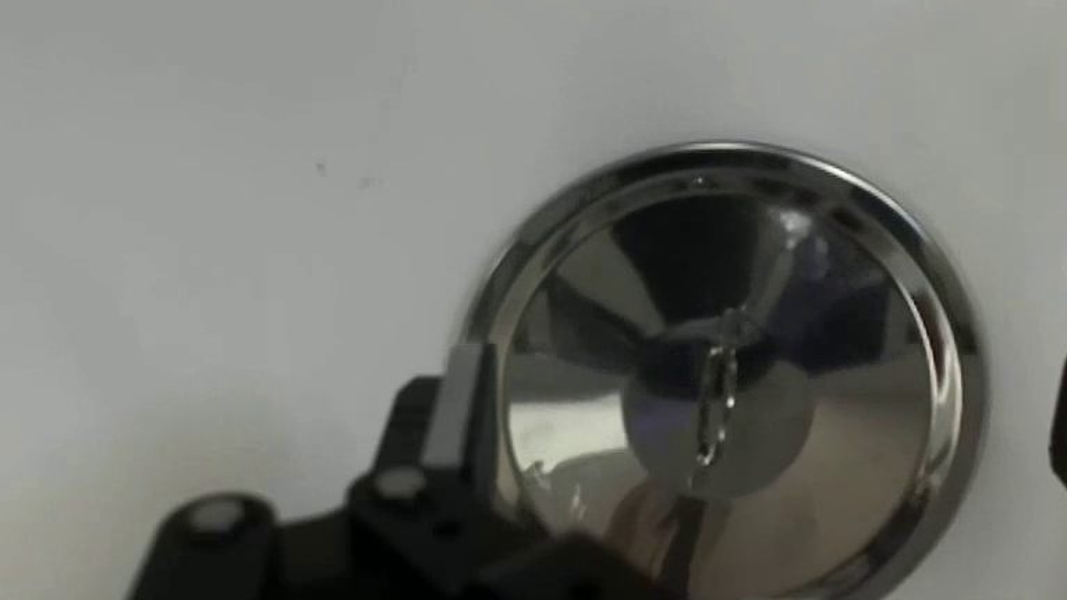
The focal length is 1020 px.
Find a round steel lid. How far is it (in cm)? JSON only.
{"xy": [719, 312], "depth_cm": 19.5}
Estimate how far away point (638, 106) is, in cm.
19.1
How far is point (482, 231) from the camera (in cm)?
19.5
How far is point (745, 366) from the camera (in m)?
0.197
